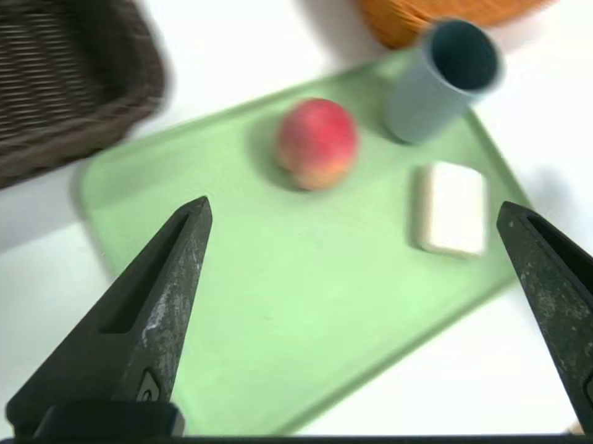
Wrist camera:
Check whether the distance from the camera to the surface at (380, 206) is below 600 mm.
yes
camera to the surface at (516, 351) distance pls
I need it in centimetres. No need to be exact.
The camera is 37 cm from the surface at (516, 351).
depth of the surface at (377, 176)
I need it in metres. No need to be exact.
0.39 m.
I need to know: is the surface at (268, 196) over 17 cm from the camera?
yes
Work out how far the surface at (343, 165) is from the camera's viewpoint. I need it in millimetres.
Approximately 322 mm.
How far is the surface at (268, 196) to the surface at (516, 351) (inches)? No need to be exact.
Somewhere around 11 in.
